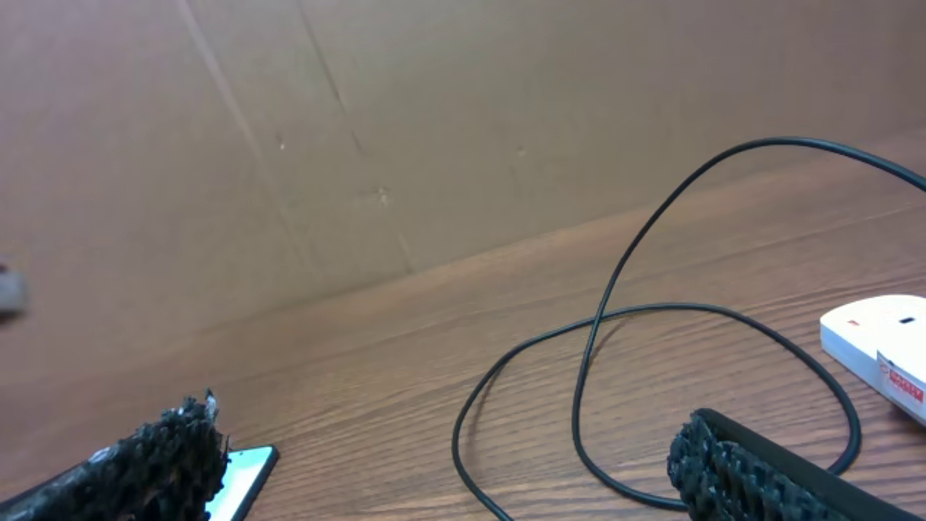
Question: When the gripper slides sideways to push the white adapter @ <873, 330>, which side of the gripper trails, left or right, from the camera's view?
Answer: Left.

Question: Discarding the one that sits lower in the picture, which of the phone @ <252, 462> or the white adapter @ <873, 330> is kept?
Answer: The white adapter.

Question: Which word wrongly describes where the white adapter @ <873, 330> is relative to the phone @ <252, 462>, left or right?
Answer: Left.

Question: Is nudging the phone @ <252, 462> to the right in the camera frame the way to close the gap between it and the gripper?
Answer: Yes.

